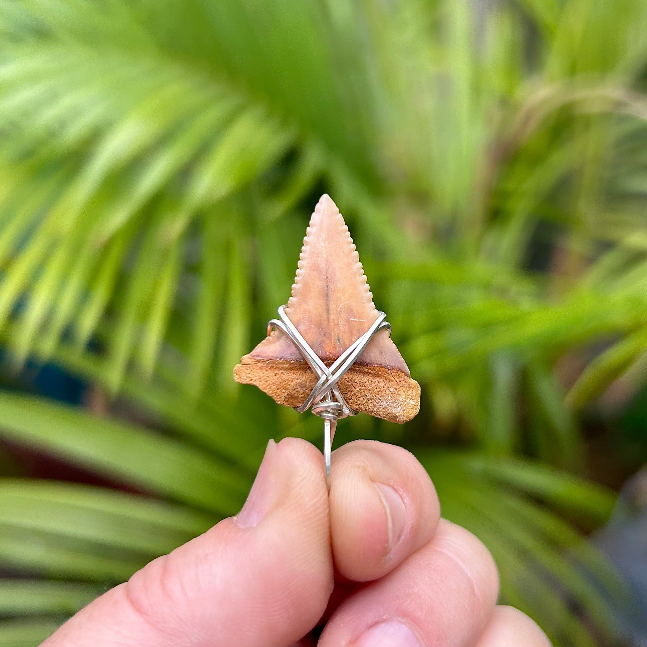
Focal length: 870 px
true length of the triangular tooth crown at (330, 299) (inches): 0.9
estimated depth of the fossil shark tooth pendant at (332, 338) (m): 0.130
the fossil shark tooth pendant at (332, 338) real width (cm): 2.4
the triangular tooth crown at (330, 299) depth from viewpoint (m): 0.130
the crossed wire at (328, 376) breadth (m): 0.018
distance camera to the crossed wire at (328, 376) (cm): 12.8
